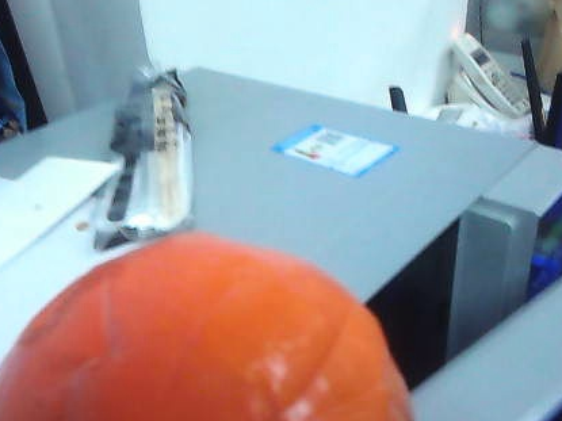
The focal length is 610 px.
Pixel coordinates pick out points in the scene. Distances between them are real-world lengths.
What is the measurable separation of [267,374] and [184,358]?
1.1 centimetres

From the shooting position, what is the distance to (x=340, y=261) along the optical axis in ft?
0.91

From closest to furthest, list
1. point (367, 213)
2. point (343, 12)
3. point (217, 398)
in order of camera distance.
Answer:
point (217, 398) < point (367, 213) < point (343, 12)

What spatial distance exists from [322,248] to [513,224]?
0.10m

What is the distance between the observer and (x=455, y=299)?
0.35 m

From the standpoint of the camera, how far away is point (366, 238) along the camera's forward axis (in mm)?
293

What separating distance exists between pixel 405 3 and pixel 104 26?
1.437ft

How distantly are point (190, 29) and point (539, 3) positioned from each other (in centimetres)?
72.0

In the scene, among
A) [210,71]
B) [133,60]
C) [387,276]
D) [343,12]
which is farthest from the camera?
[343,12]

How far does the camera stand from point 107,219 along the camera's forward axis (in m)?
0.30

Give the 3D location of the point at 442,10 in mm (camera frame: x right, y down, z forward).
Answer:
(241, -301, 938)

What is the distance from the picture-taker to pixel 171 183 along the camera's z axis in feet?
1.08

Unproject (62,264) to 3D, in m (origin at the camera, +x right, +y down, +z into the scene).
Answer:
(-0.100, 0.025, 0.278)

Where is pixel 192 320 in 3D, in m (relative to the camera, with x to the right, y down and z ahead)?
(-0.012, 0.015, 0.085)

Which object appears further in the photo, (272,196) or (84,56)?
(84,56)

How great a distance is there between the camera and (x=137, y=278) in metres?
0.09

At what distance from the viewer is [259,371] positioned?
0.08 metres

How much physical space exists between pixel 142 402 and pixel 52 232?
0.799 feet

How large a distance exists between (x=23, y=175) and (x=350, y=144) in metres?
0.20

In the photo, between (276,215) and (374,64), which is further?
(374,64)

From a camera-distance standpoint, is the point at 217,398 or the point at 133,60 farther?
the point at 133,60

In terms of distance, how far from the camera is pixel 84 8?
0.65 meters

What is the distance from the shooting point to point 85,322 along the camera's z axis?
0.09m
